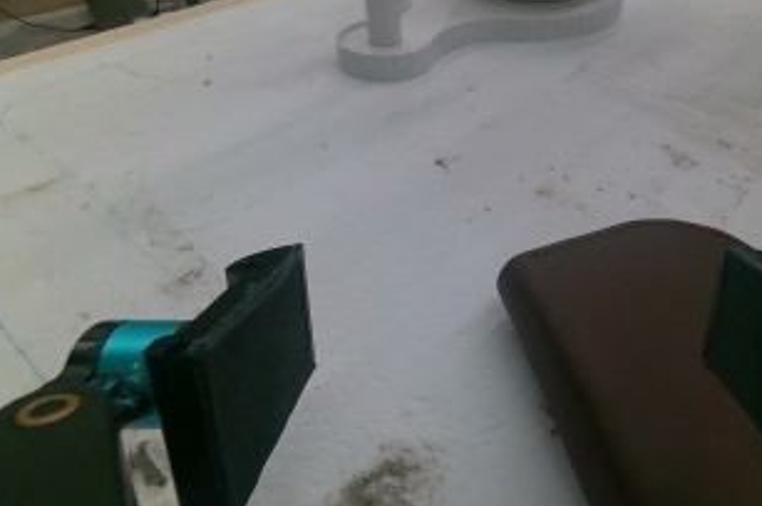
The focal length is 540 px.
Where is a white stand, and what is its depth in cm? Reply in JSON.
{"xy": [460, 16], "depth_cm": 35.4}
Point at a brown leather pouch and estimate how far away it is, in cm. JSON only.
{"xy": [696, 499], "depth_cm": 11.8}
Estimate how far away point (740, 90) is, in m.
0.321
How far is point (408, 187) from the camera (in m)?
0.242
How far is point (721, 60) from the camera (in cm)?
35.0
